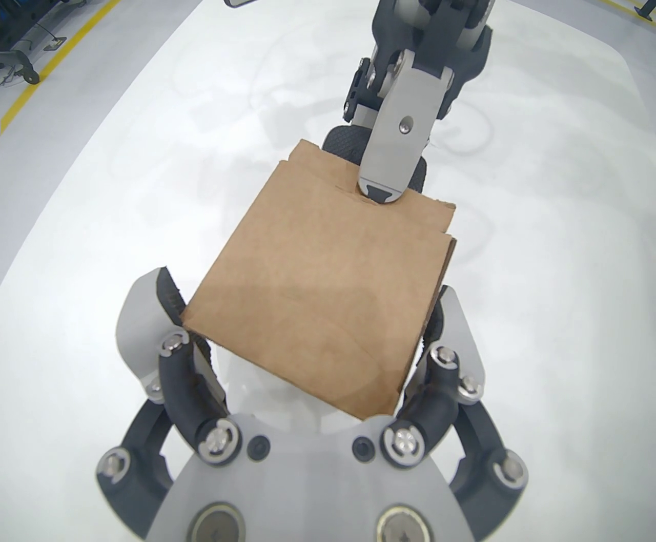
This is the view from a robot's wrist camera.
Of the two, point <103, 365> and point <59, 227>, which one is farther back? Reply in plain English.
Between point <103, 365> and point <59, 227>, the one lying at greater depth is point <59, 227>.
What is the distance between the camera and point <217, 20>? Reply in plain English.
Point <217, 20> sits 25.7 centimeters from the camera.
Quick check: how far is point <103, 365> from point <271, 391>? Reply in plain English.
Measured point to point, point <103, 365> and point <271, 391> are 11.0 centimeters apart.
